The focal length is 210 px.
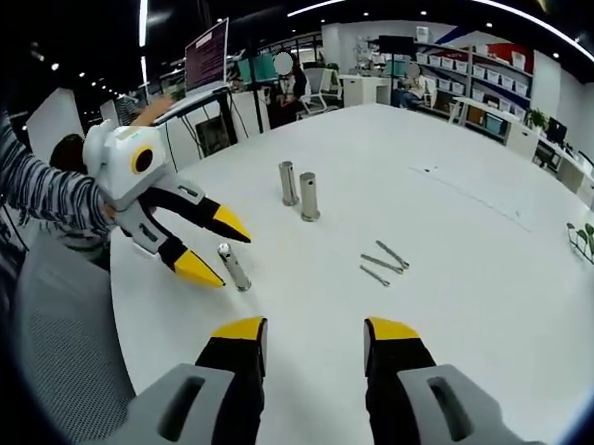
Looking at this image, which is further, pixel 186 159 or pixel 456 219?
pixel 186 159

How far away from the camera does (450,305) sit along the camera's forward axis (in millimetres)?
168

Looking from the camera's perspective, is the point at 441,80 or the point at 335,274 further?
the point at 441,80

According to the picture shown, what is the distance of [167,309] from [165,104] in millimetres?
531

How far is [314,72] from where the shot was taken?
2.24m

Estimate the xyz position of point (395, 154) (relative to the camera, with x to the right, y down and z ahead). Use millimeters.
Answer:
(224, -157, 431)

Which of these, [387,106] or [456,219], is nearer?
[456,219]

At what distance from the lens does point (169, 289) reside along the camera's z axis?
226 mm

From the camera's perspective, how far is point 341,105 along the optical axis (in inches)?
128.86

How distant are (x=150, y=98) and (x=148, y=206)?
488.9cm

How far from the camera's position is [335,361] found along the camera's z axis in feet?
0.50

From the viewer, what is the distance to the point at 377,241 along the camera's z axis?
248 mm

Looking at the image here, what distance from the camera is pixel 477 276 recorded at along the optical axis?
0.604 ft

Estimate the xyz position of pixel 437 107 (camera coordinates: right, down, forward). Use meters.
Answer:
(3.092, -2.595, 3.435)

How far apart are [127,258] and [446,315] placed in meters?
0.46

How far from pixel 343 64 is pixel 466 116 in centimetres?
336.6

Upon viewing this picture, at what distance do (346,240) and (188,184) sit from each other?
19.9 cm

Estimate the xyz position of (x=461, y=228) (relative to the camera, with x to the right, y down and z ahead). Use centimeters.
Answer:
(24.3, 0.7, 24.5)

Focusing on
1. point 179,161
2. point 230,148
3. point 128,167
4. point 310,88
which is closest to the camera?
point 128,167

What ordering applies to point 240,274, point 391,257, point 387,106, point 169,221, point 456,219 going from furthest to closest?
point 387,106 > point 169,221 > point 456,219 > point 391,257 > point 240,274

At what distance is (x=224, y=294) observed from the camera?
21.7 centimetres

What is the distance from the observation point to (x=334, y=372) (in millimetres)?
146

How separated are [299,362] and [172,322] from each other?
148mm
